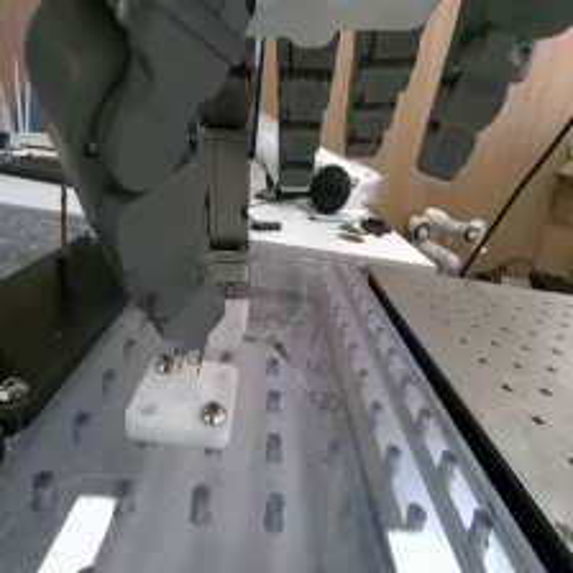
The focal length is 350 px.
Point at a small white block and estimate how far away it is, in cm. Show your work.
Location: (180, 423)
Edges: (133, 395), (234, 408)
Apparent span = sqrt((234 - 133)**2 + (408 - 395)**2) = 102 px
True span ~ 4.0 cm
Distance = focal length * true span / apparent span = 350 * 4.0 / 102 = 13.7 cm
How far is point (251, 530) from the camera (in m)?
0.107
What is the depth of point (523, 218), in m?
2.710
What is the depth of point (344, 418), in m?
0.157
